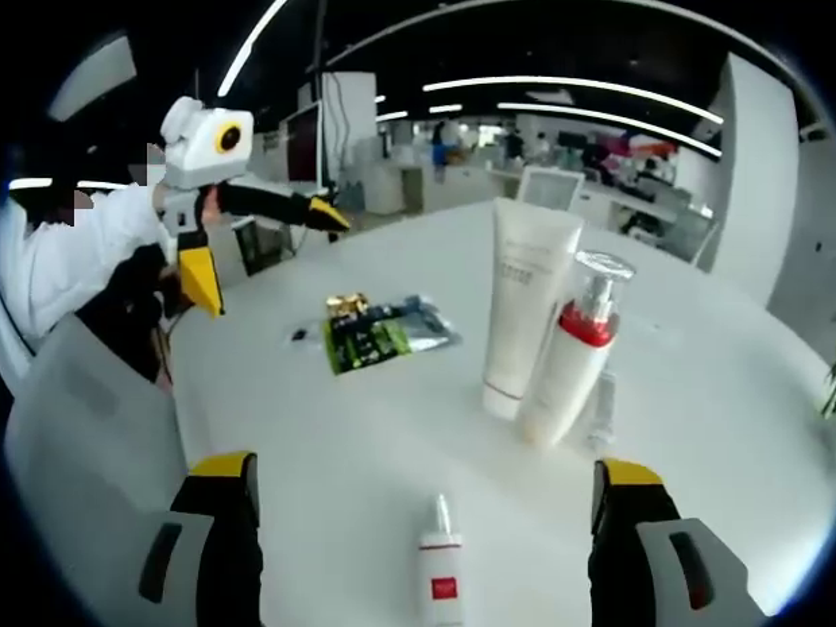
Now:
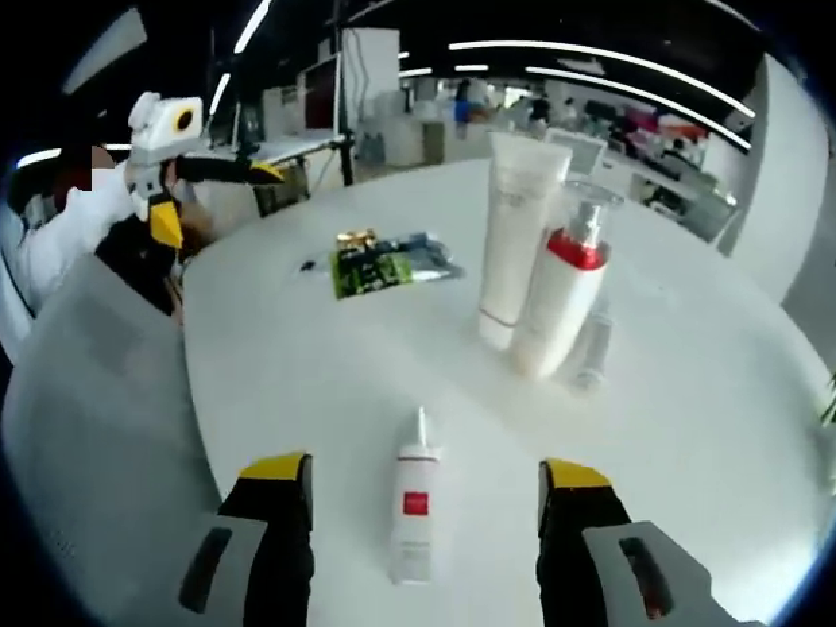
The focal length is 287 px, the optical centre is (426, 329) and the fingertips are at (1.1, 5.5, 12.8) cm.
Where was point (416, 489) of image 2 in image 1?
[443, 575]
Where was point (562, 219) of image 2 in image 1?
[573, 293]
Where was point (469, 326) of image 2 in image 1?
[474, 399]
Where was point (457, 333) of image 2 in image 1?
[462, 407]
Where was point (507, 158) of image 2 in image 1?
[514, 231]
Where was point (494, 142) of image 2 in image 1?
[497, 209]
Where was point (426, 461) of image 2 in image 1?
[450, 548]
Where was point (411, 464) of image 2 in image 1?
[435, 552]
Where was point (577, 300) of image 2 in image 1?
[588, 375]
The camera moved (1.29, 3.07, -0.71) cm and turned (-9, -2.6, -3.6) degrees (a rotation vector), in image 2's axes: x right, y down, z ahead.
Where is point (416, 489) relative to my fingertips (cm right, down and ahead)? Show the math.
Same point in image 1: (443, 575)
Lens distortion: large, but it has little effect on this depth
Without the rotation = (443, 575) rotated by (9, 2.6, 3.6) degrees = (441, 507)
Disparity in x = 441 - 416 = 25 px
Pixels from centre = 441 - 426 = 15 px
Depth = (focal length * move right - pixels from centre * move ahead) / disparity = (287 * 1.29 - 15 * (-0.71)) / 25 = (370.23 - (-10.65)) / 25 = 380.88 / 25 = 15.2 cm
Right of the camera ~ -0.5 cm
Down from the camera ~ 9.6 cm
Offset = (right, down, depth) - fingertips = (-0.5, 9.6, 15.2) - (1.1, 5.5, 12.8) = (-1.6, 4.1, 2.4) cm
Is that point where the fingertips would close? no
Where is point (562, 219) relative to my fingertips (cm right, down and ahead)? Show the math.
Same point in image 1: (573, 293)
Lens distortion: too large to triangulate
Depth ~ 16.3 cm
Right of the camera ~ 9.0 cm
Down from the camera ~ -7.2 cm
Offset = (right, down, depth) - fingertips = (9.0, -7.2, 16.3) - (1.1, 5.5, 12.8) = (7.9, -12.7, 3.5) cm
Is that point where the fingertips would close? no
